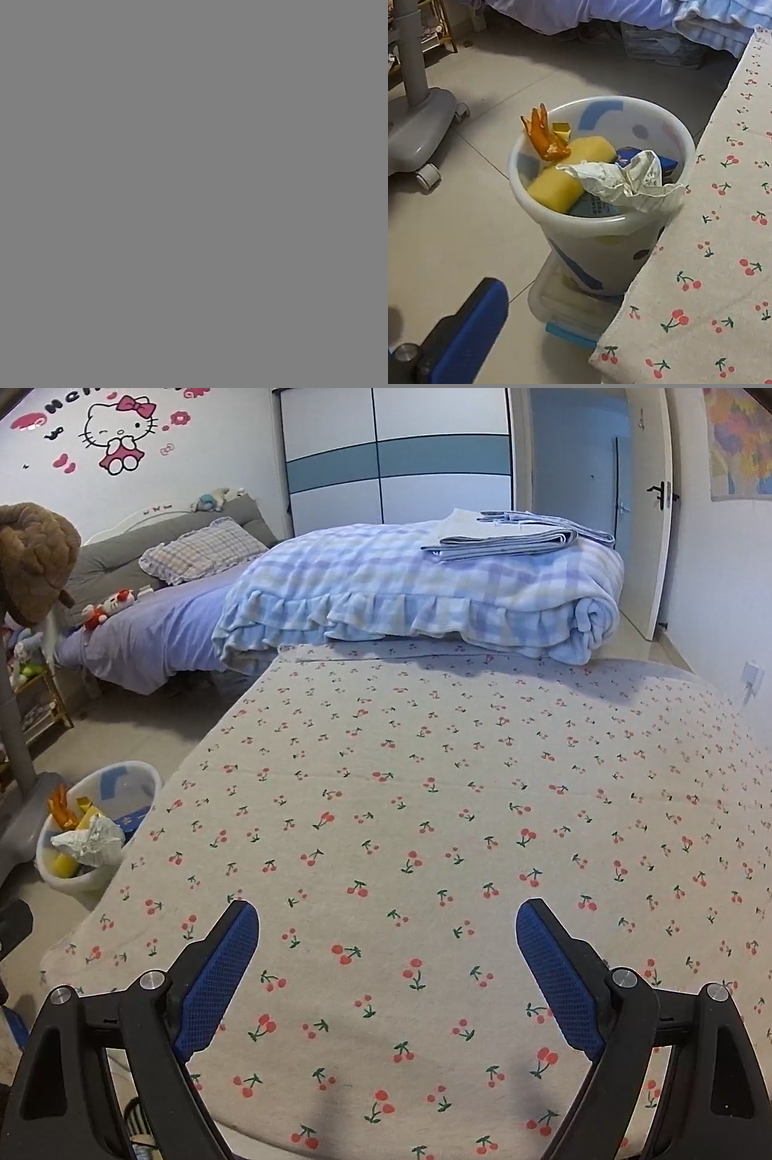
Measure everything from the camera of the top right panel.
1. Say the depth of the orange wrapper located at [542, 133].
About 34.6 centimeters.
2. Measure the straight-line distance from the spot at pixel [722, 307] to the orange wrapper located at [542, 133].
About 24.6 centimeters.
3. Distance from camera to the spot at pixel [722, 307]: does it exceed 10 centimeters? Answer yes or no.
Yes.
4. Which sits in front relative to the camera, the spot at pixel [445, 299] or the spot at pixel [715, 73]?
The spot at pixel [445, 299].
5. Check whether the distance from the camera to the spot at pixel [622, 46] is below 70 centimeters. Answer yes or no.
No.
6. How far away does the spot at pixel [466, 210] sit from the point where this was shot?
About 73.7 centimeters.
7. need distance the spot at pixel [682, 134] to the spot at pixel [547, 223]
About 16.2 centimeters.
